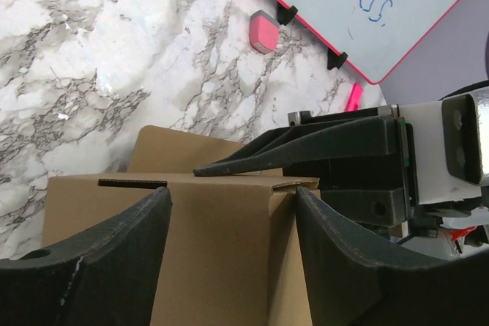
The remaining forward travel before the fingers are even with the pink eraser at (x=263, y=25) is 358 mm.
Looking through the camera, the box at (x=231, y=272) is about 136 mm away.
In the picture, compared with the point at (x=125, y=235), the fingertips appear higher.
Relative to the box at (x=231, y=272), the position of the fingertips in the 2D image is higher.
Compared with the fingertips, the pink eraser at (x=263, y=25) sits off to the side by 35 mm to the right.
